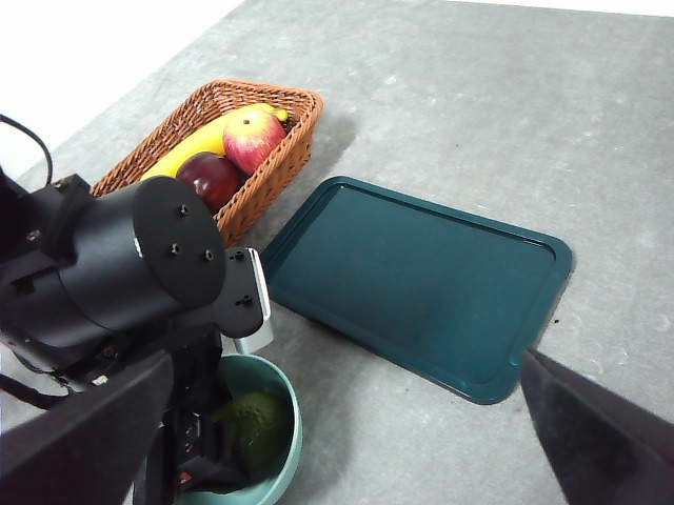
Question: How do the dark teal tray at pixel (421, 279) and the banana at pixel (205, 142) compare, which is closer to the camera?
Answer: the dark teal tray

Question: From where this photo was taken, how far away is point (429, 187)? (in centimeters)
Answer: roughly 49.2 cm

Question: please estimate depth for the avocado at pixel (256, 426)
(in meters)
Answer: roughly 0.321 m

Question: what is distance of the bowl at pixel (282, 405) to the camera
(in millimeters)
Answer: roughly 341 mm

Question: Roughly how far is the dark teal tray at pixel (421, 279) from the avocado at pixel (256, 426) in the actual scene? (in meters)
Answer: roughly 0.187 m

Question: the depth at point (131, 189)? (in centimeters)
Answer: roughly 20.7 cm

